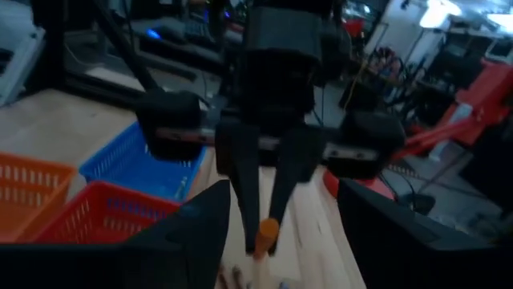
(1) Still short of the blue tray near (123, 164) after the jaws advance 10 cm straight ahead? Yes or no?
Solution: Yes.
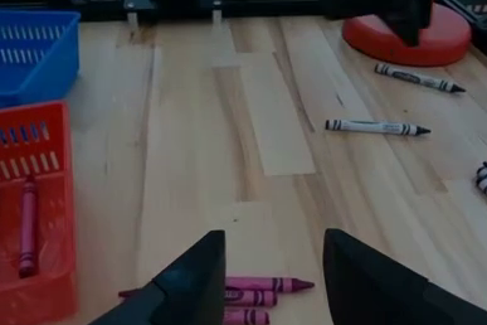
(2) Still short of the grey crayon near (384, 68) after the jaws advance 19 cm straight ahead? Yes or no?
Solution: Yes.
